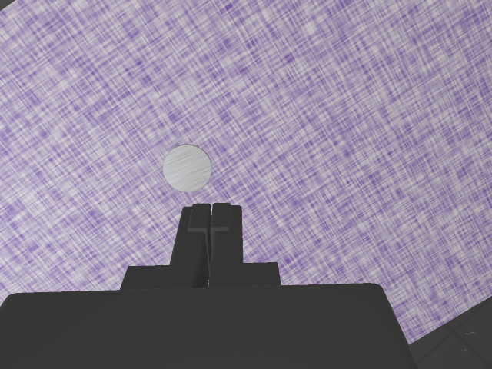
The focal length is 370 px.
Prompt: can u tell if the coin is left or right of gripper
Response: Left.

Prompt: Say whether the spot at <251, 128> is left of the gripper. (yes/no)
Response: No.

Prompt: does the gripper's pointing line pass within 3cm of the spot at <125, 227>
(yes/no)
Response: No.

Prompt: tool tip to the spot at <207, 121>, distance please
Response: 6.2cm.

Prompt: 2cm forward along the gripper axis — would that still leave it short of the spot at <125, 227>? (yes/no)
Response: Yes.

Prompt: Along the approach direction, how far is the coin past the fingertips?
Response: 4.5cm.

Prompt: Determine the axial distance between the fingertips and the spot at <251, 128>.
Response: 5.5cm.

